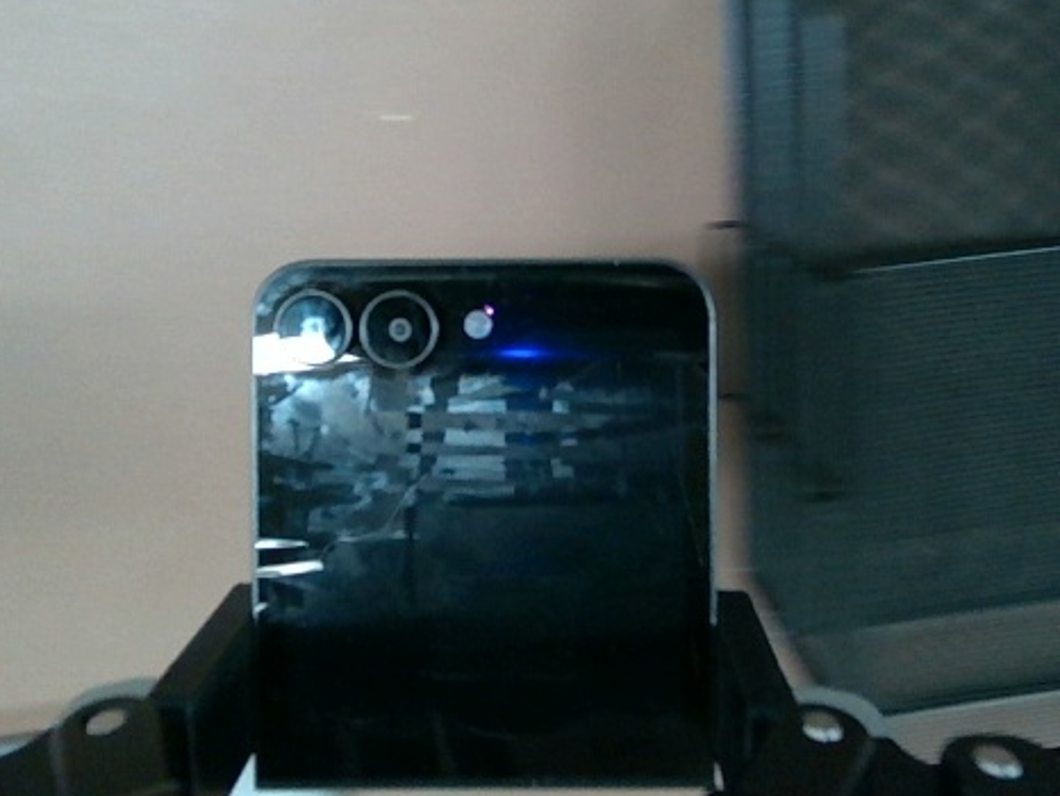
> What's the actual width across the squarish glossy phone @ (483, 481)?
approximately 7.4 cm
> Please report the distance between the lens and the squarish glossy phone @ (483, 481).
approximately 14.4 cm
